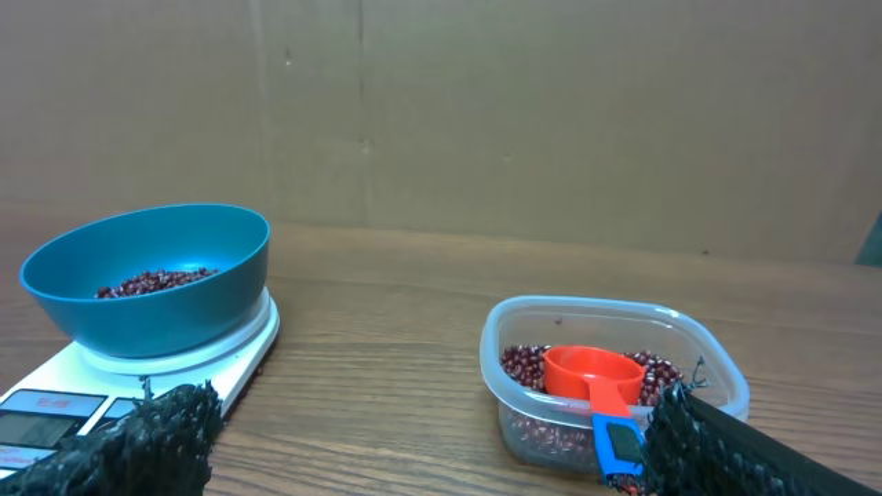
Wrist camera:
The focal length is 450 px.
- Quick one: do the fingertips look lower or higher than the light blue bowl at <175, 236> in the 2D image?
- lower
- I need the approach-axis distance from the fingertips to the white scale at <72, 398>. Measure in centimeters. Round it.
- 16 centimeters
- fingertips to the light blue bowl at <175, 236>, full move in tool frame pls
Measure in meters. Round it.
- left: 0.25 meters, then down: 0.09 meters, then forward: 0.31 meters
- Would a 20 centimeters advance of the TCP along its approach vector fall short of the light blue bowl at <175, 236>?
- yes
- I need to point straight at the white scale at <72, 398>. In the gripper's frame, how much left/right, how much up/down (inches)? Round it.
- left: 10 inches, then down: 6 inches
